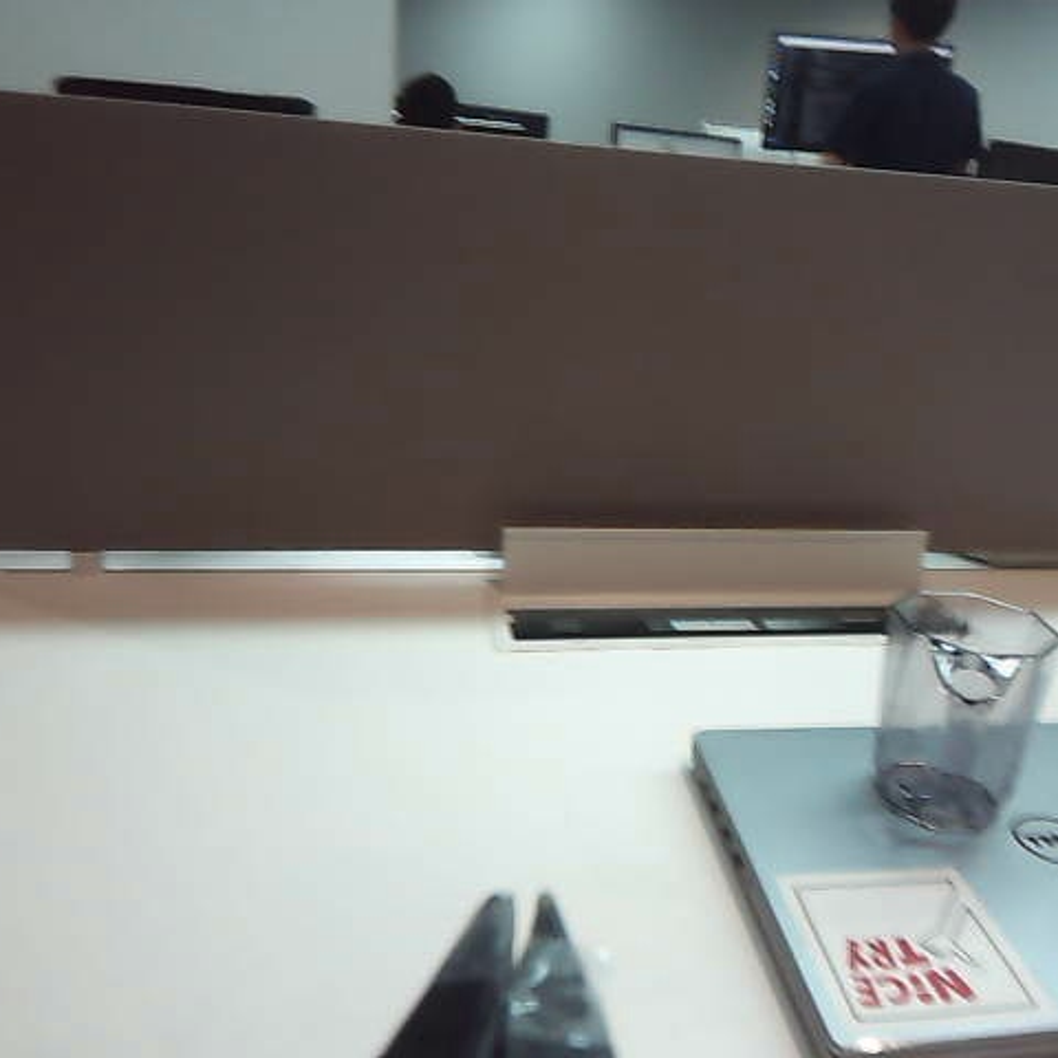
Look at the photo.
The cup seen at [968, 660], length end to end in centimetres? Probably 12.5 cm.
How far back from the lens is the cup seen at [968, 660] in centimetres? Around 46.4 cm.
